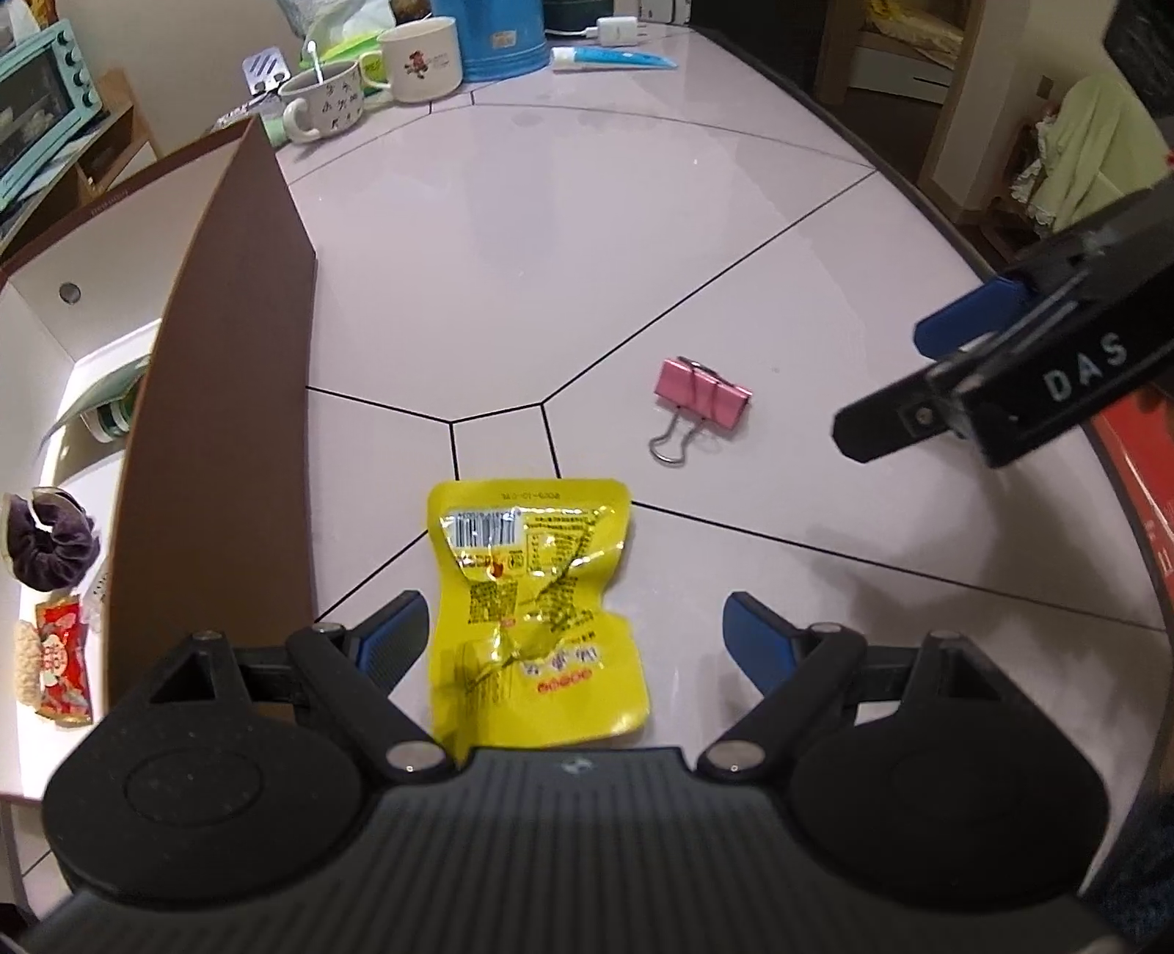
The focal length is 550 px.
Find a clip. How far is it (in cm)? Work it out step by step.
Pixel: (690, 385)
Endpoints: (665, 463), (712, 370)
Span in the image = √((712 - 665)² + (463 - 370)²) = 104 px
Real span ≈ 4.7 cm
Distance from the camera = focal length × real span / span in the image = 550 × 4.7 / 104 = 24.9 cm
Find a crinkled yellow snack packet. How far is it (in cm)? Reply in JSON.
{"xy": [527, 657], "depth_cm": 18.1}
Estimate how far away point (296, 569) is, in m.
0.200
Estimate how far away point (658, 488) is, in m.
0.233
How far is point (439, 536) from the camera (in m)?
0.209
